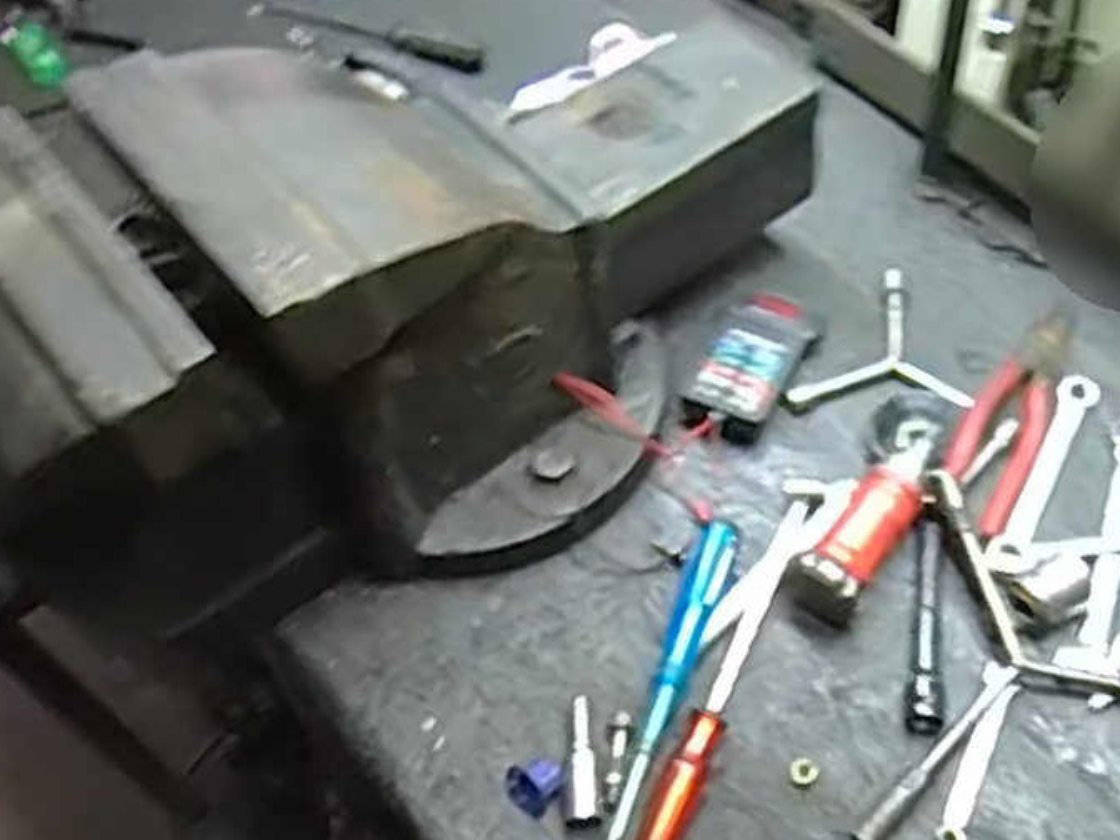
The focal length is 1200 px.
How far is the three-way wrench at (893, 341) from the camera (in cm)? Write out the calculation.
Edge pixels: (785, 398), (972, 399)
True size across the line of sight ~ 12.7 cm
Size in pixels = sqrt((972 - 785)**2 + (399 - 398)**2) = 187 px
Distance = focal length * true size / size in pixels = 1200 * 12.7 / 187 = 81.5 cm
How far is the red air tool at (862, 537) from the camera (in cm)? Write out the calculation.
Edge pixels: (931, 429), (808, 612)
True size across the line of sight ~ 13.1 cm
Size in pixels = sqrt((931 - 808)**2 + (612 - 429)**2) = 220 px
Distance = focal length * true size / size in pixels = 1200 * 13.1 / 220 = 71.5 cm
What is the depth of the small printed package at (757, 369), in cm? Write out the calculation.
Edge pixels: (772, 294), (689, 426)
True size across the line of sight ~ 10.3 cm
Size in pixels = sqrt((772 - 689)**2 + (426 - 294)**2) = 156 px
Distance = focal length * true size / size in pixels = 1200 * 10.3 / 156 = 79.2 cm
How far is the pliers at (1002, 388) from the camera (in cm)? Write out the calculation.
Edge pixels: (1072, 318), (978, 531)
True size across the line of sight ~ 14.8 cm
Size in pixels = sqrt((1072 - 978)**2 + (531 - 318)**2) = 233 px
Distance = focal length * true size / size in pixels = 1200 * 14.8 / 233 = 76.2 cm
